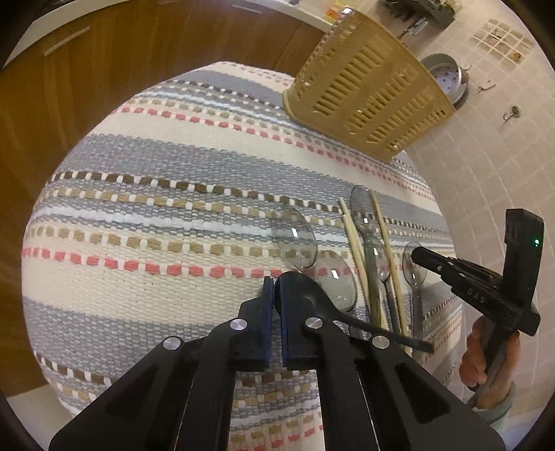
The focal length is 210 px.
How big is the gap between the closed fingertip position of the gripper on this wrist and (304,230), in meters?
0.052

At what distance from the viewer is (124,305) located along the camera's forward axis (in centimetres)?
8.9

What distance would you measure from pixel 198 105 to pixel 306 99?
109 mm

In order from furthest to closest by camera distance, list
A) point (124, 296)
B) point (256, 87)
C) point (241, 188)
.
point (256, 87), point (241, 188), point (124, 296)

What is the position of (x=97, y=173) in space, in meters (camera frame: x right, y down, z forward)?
(-0.122, -0.038, 0.102)

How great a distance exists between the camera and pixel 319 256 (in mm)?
161

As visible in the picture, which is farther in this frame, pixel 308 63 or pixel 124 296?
pixel 308 63

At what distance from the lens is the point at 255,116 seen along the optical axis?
0.622ft

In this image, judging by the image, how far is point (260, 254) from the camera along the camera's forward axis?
139 millimetres

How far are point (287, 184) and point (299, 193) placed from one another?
12mm

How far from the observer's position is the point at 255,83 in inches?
8.39

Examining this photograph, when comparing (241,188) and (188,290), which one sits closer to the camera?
(188,290)

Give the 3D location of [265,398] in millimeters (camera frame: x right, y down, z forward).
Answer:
(-7, 105, 102)

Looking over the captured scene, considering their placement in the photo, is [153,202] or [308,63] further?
[308,63]

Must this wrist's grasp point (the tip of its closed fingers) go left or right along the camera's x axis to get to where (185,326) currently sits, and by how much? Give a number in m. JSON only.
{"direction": "left", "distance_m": 0.051}

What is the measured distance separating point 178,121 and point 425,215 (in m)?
0.373

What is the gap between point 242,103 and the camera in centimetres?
18.9

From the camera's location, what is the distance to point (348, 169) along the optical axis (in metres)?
0.225

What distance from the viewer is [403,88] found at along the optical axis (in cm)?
15.9

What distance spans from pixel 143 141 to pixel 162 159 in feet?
0.081

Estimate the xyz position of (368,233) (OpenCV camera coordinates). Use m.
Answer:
(0.091, 0.004, 0.199)

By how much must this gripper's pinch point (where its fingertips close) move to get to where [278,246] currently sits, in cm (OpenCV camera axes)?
(0.1, -2.3, 1.7)

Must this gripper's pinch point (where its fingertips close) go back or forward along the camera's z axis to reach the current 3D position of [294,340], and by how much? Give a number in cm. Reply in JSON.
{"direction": "back", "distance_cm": 5.9}

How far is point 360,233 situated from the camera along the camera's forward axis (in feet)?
0.632

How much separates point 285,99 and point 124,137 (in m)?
0.183

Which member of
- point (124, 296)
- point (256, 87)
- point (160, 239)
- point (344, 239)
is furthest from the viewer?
point (256, 87)

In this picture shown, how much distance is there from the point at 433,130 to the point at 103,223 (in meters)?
0.878
